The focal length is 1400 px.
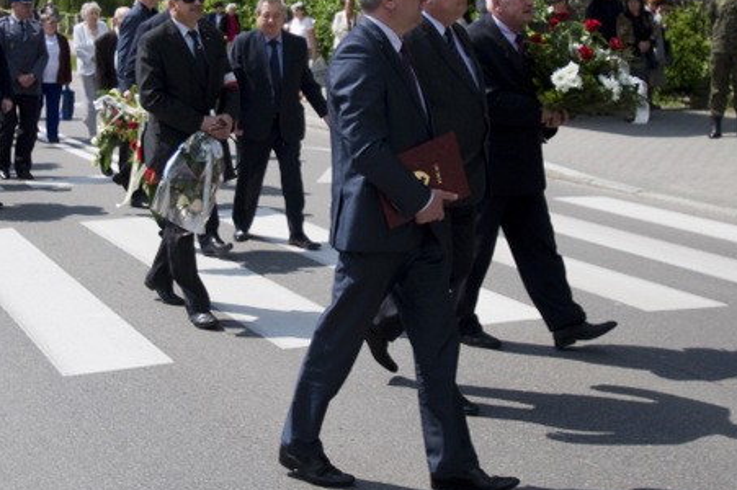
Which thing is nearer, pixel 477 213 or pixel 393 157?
pixel 393 157

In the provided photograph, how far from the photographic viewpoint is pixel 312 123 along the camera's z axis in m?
21.6

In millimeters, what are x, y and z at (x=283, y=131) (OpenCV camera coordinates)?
(-641, -858, 10546)

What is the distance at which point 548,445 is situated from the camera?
5.85 metres

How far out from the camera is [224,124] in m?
8.01

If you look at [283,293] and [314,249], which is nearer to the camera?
[283,293]

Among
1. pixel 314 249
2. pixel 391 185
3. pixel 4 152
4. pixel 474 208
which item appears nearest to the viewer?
pixel 391 185

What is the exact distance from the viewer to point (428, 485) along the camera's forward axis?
5311 millimetres

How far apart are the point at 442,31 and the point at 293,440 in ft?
6.54

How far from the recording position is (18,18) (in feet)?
50.3

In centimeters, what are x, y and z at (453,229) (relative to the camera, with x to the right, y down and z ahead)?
(38, -7, 639)

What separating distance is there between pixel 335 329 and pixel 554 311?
2371mm

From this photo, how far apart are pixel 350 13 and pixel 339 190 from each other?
19564mm

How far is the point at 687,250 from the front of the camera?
34.5 feet

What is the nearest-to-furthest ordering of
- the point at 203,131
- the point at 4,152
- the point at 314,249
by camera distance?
the point at 203,131 → the point at 314,249 → the point at 4,152

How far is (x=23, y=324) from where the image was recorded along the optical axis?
790 centimetres

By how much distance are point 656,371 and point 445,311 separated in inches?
86.1

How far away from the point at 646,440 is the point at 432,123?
1.70m

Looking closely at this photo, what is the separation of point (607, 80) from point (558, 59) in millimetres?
314

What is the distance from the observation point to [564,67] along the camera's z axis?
692 cm

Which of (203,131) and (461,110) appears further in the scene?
(203,131)

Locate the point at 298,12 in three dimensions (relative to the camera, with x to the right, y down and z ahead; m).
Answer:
(-1.25, -4.16, 24.82)

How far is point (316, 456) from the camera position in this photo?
5.29m
